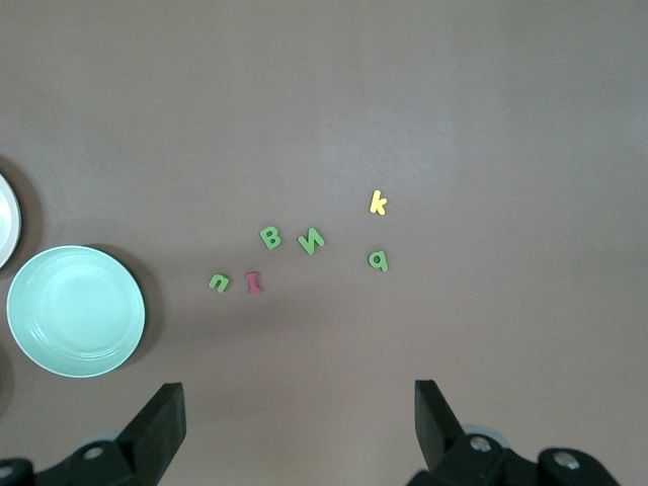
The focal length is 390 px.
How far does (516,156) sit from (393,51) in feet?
0.78

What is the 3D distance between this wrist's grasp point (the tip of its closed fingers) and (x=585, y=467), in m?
0.10

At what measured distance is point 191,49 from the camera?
0.55 m

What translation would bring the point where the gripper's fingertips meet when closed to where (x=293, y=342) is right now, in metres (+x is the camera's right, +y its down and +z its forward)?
(-0.040, 0.092, 0.444)

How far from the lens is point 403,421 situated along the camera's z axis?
0.63 metres

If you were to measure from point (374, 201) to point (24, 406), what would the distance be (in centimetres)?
63.1

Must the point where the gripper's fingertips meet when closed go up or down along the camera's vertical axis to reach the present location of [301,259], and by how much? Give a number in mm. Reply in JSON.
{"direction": "up", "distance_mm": 37}

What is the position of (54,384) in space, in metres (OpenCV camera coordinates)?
(-0.425, 0.218, 0.607)

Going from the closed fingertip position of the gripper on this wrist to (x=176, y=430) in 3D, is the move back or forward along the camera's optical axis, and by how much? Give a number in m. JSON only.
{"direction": "back", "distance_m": 0.023}

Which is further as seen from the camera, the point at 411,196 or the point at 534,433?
the point at 534,433

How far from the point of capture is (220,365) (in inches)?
23.98

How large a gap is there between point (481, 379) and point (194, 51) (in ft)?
2.16

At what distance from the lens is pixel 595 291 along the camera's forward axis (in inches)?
23.91

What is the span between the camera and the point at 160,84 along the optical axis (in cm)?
55.8

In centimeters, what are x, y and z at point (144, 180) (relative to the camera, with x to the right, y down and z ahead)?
(-26.8, -9.4, 57.4)

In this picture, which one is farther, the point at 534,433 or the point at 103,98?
the point at 534,433

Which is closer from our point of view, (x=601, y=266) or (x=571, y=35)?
(x=571, y=35)

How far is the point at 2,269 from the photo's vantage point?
585 millimetres

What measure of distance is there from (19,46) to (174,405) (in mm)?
651

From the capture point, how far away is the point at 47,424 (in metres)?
0.61

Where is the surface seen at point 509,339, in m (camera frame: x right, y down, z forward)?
(0.289, 0.150, 0.614)

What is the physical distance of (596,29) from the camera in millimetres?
560

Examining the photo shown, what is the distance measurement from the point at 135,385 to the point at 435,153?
0.58m

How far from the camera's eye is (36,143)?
0.56 metres

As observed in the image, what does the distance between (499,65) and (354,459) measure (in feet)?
2.12
